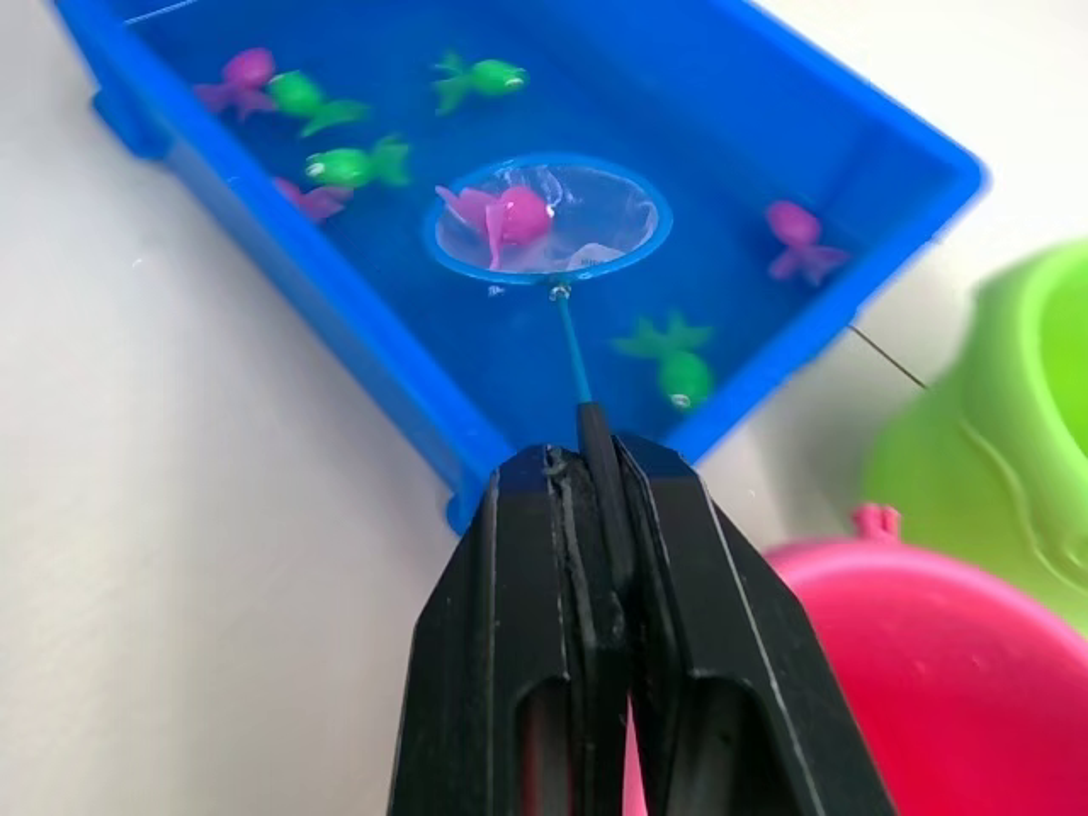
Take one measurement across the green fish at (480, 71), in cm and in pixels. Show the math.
Actual size ≈ 3.3 cm
Edge pixels: (436, 86), (509, 63)
Size in pixels = √((509 − 436)² + (86 − 63)²) = 77 px
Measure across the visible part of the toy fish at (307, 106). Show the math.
Actual size ≈ 3.2 cm
Edge pixels: (267, 86), (338, 123)
Size in pixels = √((338 − 267)² + (123 − 86)²) = 80 px
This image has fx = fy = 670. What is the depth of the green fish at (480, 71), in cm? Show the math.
Distance from the camera = focal length × actual size / size in pixels = 670 × 3.3 / 77 = 28.7 cm
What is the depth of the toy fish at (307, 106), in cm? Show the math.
Distance from the camera = focal length × actual size / size in pixels = 670 × 3.2 / 80 = 26.8 cm
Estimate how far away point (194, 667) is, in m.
0.20
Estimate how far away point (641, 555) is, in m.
0.07
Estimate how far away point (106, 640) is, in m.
0.20
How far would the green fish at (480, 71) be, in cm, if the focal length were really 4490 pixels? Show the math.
Distance from the camera = focal length × actual size / size in pixels = 4490 × 3.3 / 77 = 192.4 cm
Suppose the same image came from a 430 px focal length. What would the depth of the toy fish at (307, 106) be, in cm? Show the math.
Distance from the camera = focal length × actual size / size in pixels = 430 × 3.2 / 80 = 17.2 cm
